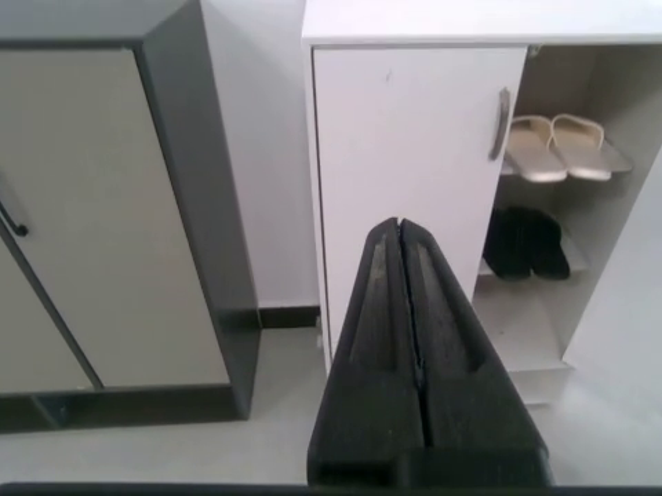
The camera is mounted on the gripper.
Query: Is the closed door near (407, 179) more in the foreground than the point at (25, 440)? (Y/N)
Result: Y
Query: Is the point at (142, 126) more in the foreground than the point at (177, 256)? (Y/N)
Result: Y
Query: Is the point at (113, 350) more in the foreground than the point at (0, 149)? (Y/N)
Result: N
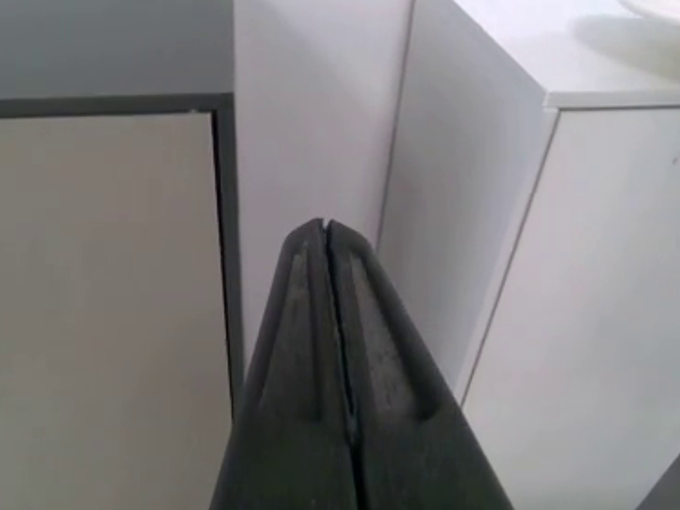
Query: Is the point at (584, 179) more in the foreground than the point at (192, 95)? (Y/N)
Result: N
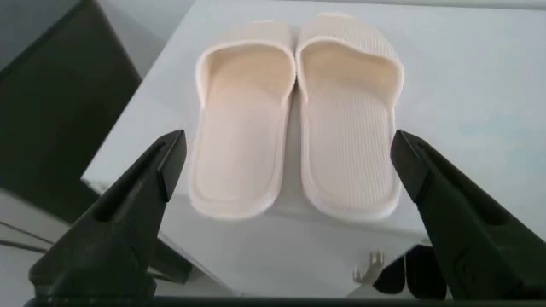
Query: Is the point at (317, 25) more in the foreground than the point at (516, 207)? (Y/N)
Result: N
